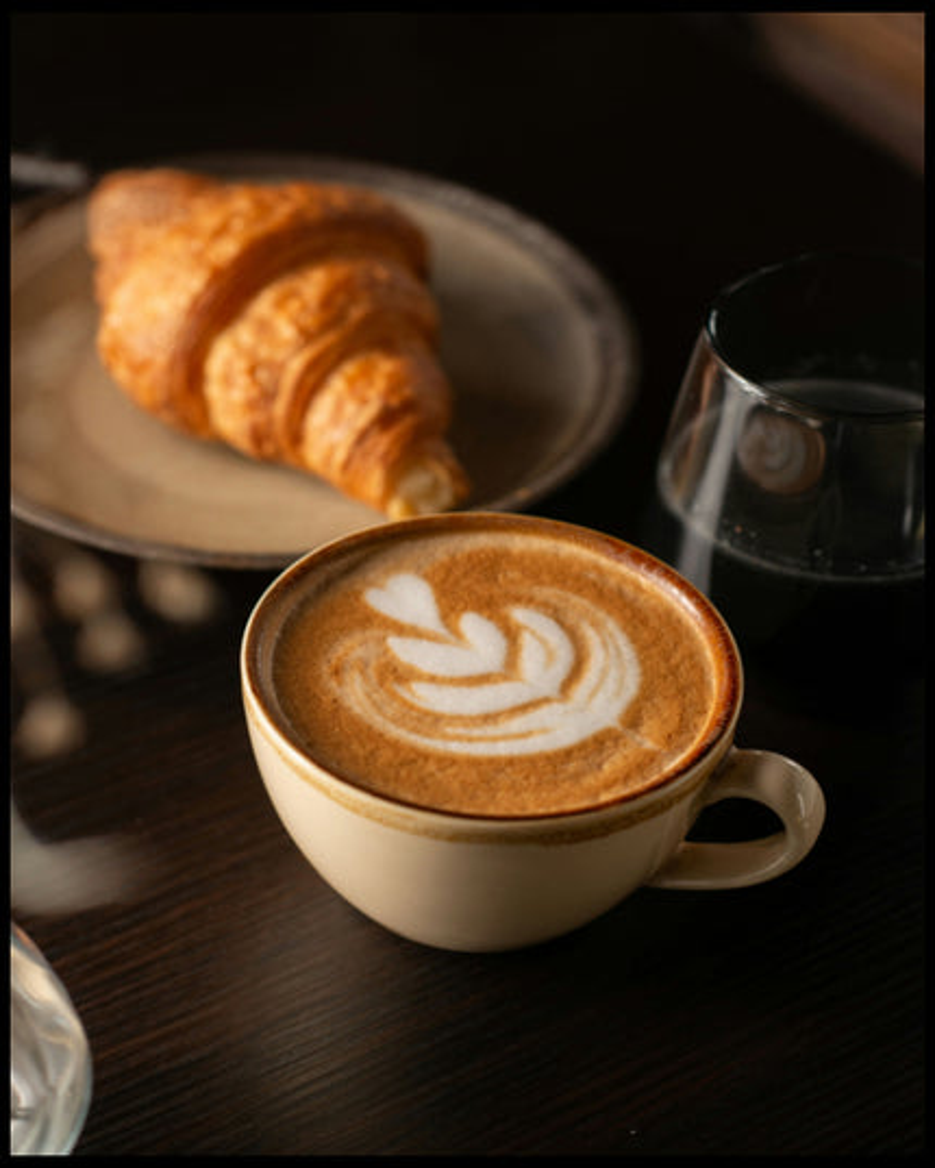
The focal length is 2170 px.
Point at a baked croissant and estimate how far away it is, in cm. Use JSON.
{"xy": [281, 327], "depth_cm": 60.7}
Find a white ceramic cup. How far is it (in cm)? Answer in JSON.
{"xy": [512, 853], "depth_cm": 43.7}
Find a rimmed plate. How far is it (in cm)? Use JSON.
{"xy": [264, 512], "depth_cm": 59.2}
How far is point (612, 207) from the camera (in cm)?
74.4
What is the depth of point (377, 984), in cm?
47.6
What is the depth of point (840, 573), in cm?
51.6
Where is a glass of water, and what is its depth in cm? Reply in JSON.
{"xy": [803, 462], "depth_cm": 50.7}
